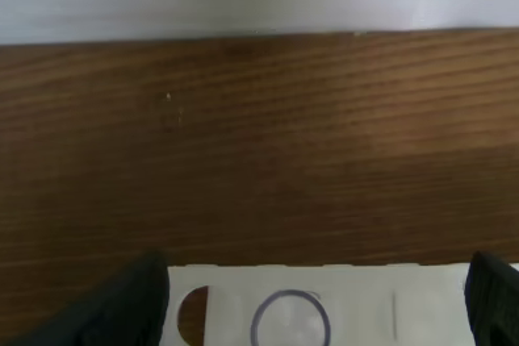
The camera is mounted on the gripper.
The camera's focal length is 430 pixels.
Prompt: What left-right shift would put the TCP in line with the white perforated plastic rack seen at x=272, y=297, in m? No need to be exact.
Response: 0.02 m left

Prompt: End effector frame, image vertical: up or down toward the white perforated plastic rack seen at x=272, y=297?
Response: Down

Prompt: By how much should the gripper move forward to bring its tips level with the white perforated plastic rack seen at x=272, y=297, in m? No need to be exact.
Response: 0.07 m

